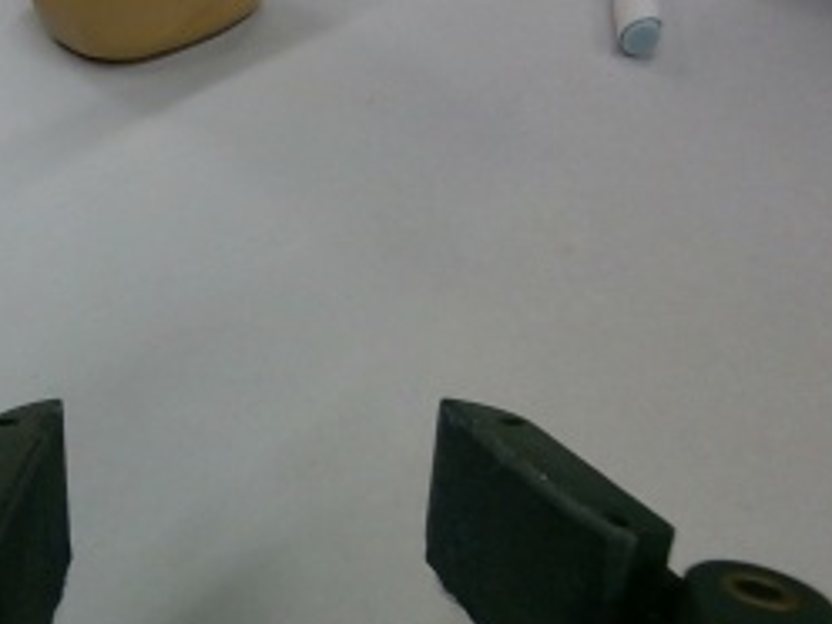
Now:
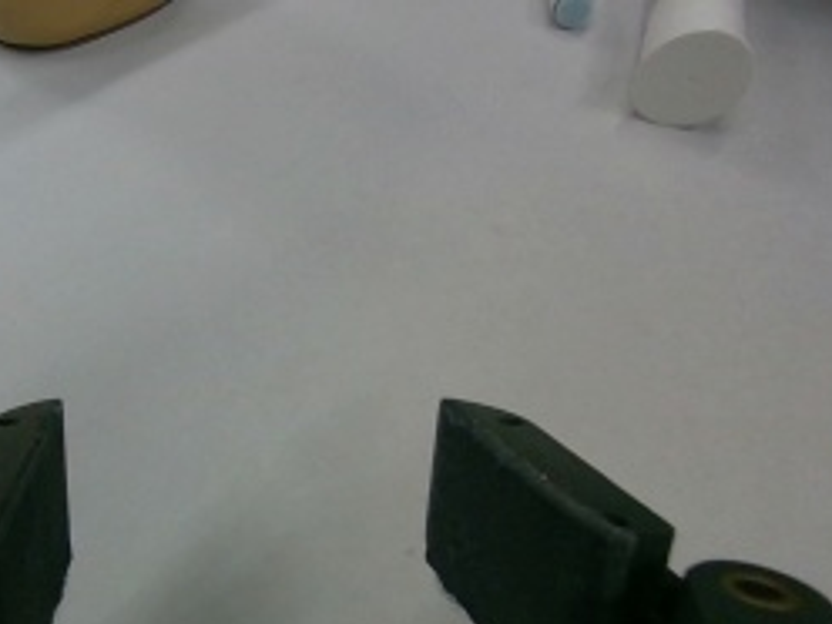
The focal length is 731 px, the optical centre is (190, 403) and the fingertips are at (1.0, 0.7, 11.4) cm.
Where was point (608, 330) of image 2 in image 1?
[674, 350]
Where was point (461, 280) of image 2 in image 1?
[527, 297]
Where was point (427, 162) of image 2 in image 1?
[496, 183]
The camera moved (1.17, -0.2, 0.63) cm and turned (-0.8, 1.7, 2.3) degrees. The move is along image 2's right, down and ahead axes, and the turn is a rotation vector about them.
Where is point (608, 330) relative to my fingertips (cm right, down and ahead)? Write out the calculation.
In image 1: (674, 350)
Lens distortion: small
With the camera's turn undone = (674, 350) rotated by (0.8, -1.7, -2.3) degrees = (641, 322)
Disparity in x = 641 - 608 = 33 px
Pixels from centre = 641 - 190 = 451 px
Depth = (focal length * move right - pixels from centre * move ahead) / disparity = (731 * 1.17 - 451 * 0.63) / 33 = (855.27 - 284.13) / 33 = 571.14 / 33 = 17.3 cm
Right of the camera = (x - centre x) * depth / focal length = (608 - 190) * 17.3 / 731 = 9.9 cm
Down from the camera = (y - centre y) * depth / focal length = (330 - 403) * 17.3 / 731 = -1.7 cm
From the fingertips = (right, down, depth) - fingertips = (9.9, -1.7, 17.3) - (1.0, 0.7, 11.4) = (8.9, -2.4, 5.9) cm
Between the fingers? no
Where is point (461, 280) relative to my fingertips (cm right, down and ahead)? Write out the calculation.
In image 1: (527, 297)
Lens distortion: small
With the camera's turn undone = (527, 297) rotated by (0.8, -1.7, -2.3) degrees = (497, 275)
Disparity in x = 497 - 461 = 36 px
Pixels from centre = 497 - 190 = 307 px
Depth = (focal length * move right - pixels from centre * move ahead) / disparity = (731 * 1.17 - 307 * 0.63) / 36 = (855.27 - 193.41) / 36 = 661.86 / 36 = 18.4 cm
Right of the camera = (x - centre x) * depth / focal length = (461 - 190) * 18.4 / 731 = 6.8 cm
Down from the camera = (y - centre y) * depth / focal length = (280 - 403) * 18.4 / 731 = -3.1 cm
From the fingertips = (right, down, depth) - fingertips = (6.8, -3.1, 18.4) - (1.0, 0.7, 11.4) = (5.8, -3.8, 7.0) cm
Between the fingers? no
